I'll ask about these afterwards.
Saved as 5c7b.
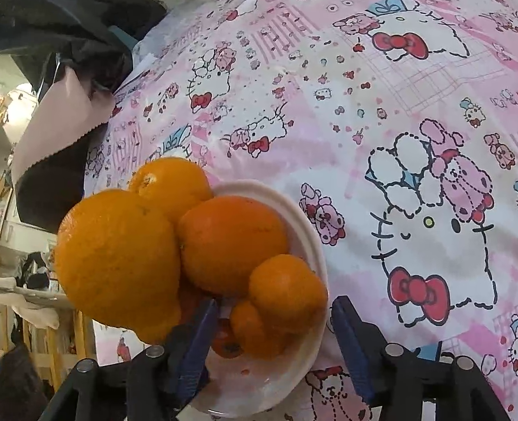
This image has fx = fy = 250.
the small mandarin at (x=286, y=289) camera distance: 12 cm
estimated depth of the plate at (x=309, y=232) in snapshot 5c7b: 16 cm
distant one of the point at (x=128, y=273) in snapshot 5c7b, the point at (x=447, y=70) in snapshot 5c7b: the point at (x=447, y=70) in snapshot 5c7b
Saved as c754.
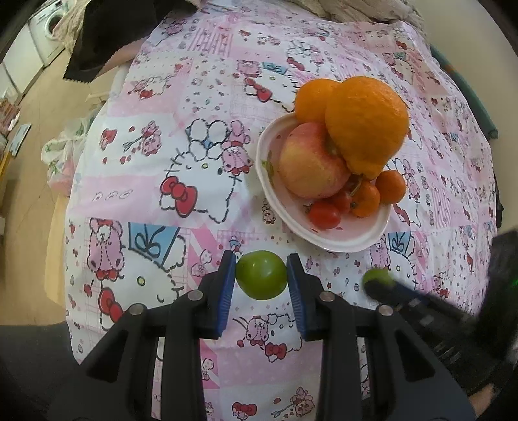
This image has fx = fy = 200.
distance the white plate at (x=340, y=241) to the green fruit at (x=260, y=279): 13 cm
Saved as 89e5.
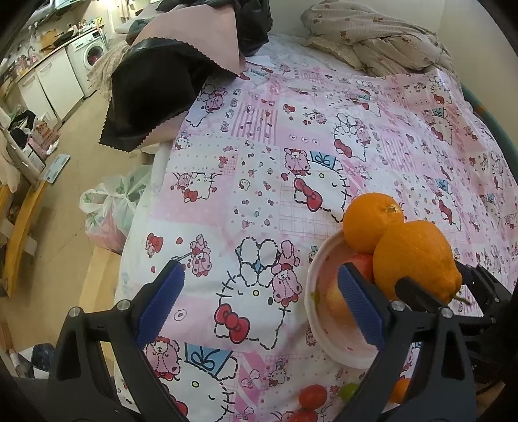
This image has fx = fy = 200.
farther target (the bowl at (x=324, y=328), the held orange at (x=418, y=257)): the bowl
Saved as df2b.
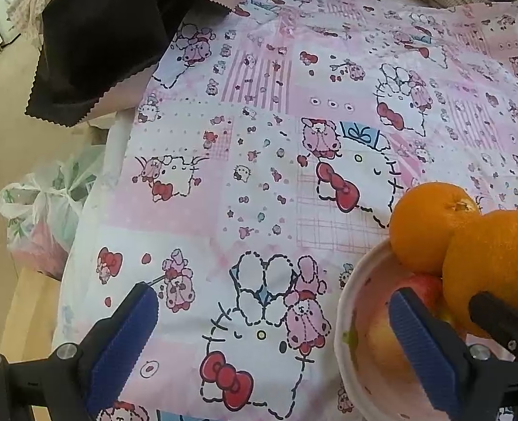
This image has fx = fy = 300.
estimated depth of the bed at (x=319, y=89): 37 cm
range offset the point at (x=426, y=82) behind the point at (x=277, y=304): 16 cm
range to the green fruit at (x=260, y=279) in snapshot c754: 11 cm
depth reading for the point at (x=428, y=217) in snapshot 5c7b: 14 cm
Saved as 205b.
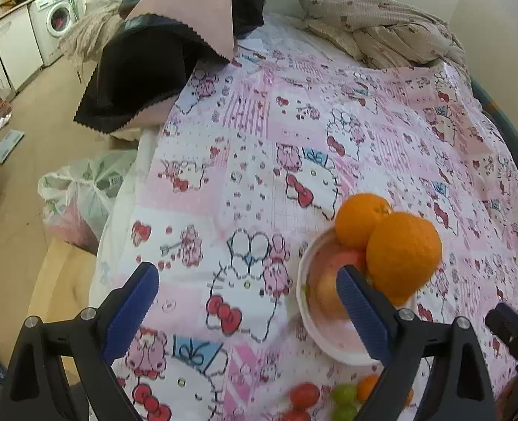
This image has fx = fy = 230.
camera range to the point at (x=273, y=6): 96 cm
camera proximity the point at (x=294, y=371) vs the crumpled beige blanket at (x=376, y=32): the point at (x=294, y=371)
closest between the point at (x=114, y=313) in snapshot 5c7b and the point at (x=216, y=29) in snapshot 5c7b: the point at (x=114, y=313) in snapshot 5c7b
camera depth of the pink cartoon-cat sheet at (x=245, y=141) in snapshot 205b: 36 cm
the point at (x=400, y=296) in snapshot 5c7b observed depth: 13 cm
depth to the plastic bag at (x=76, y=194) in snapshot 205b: 50 cm
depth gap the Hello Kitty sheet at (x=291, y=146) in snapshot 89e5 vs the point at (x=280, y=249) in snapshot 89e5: 10 cm
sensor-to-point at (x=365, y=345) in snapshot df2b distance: 21 cm
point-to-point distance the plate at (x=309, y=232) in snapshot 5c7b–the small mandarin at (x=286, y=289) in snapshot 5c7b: 5 cm
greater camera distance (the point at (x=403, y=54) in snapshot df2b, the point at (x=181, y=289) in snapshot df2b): the point at (x=403, y=54) in snapshot df2b
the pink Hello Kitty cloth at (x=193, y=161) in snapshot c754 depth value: 21 cm
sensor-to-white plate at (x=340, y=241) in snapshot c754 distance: 20 cm
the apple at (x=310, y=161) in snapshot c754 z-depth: 18 cm
